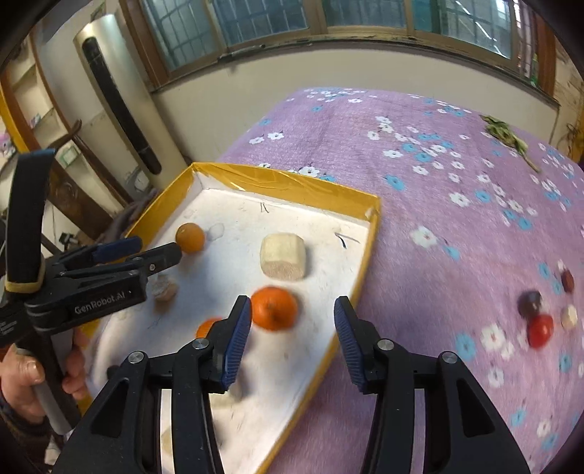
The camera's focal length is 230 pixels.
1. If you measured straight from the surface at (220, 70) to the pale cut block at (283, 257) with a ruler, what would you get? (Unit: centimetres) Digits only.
144.5
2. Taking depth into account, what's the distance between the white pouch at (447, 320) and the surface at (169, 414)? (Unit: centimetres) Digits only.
No white pouch in this image
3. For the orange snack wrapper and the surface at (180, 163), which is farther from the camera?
Orange snack wrapper not visible
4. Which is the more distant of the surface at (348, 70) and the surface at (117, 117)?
surface at (117, 117)
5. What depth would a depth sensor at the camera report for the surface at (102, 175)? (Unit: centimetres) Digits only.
60.6
